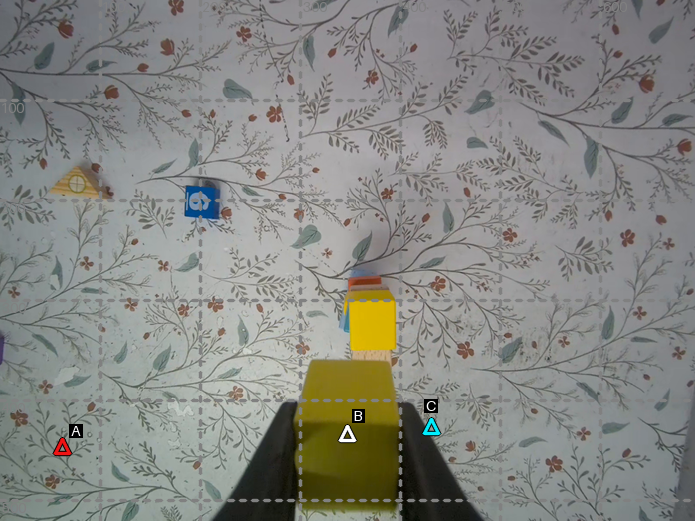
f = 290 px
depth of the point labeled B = 8 cm
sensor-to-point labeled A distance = 33 cm
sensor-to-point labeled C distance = 33 cm
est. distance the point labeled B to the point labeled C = 30 cm
